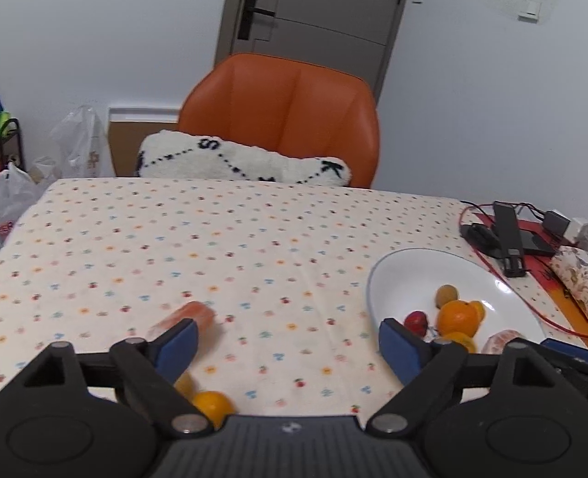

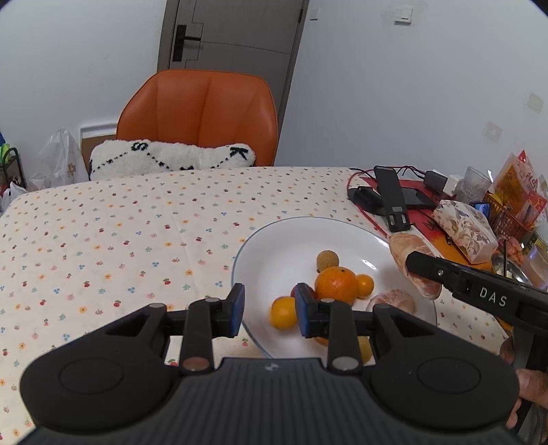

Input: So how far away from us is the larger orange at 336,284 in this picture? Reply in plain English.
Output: In this image, the depth of the larger orange at 336,284 is roughly 226 mm.
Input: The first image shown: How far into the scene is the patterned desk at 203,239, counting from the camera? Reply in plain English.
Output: The range from the camera to the patterned desk at 203,239 is 364 mm.
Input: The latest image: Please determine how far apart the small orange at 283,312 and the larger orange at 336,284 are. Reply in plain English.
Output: From the small orange at 283,312 to the larger orange at 336,284 it is 56 mm.
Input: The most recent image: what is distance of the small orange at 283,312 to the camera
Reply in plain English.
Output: The camera is separated from the small orange at 283,312 by 206 mm.
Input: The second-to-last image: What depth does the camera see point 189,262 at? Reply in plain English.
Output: Seen from the camera, point 189,262 lies at a depth of 327 mm.
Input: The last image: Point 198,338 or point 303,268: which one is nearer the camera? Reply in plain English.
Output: Of point 198,338 and point 303,268, the shallower in depth is point 198,338.
